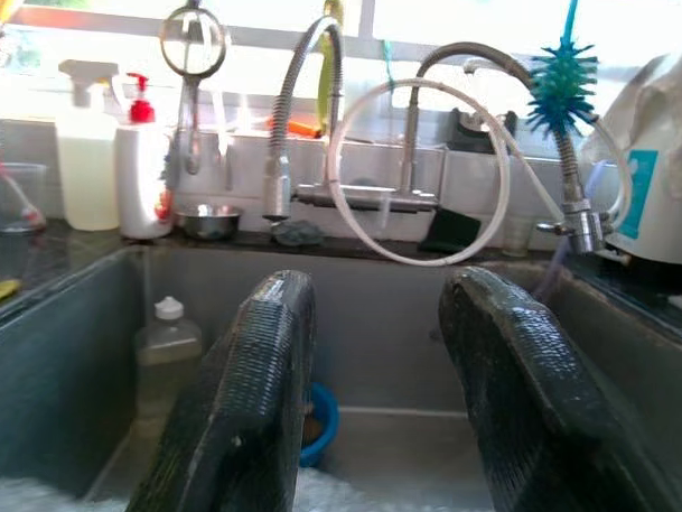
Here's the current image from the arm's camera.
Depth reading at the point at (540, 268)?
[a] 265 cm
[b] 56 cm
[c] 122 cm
[b]
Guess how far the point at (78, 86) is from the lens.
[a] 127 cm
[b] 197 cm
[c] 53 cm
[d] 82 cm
[c]
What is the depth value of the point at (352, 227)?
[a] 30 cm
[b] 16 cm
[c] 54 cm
[c]
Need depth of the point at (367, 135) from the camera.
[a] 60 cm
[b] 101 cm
[a]
